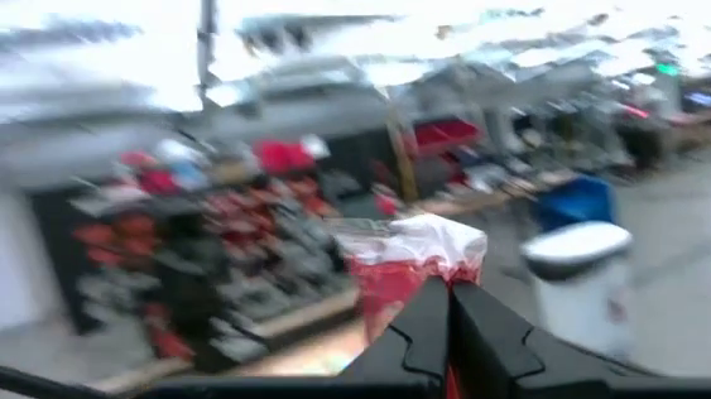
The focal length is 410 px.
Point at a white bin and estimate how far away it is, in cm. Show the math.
Location: (573, 256)
Endpoints: (534, 291), (630, 290)
Size in the image = √((630 - 534)² + (291 - 290)²) = 96 px
Actual size ≈ 40.5 cm
Distance from the camera = focal length × actual size / size in the image = 410 × 40.5 / 96 = 173.0 cm
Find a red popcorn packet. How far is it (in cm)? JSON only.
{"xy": [419, 246], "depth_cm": 11.3}
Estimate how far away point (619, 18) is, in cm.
516.4
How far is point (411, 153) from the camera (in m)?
5.129
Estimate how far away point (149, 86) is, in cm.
417.5
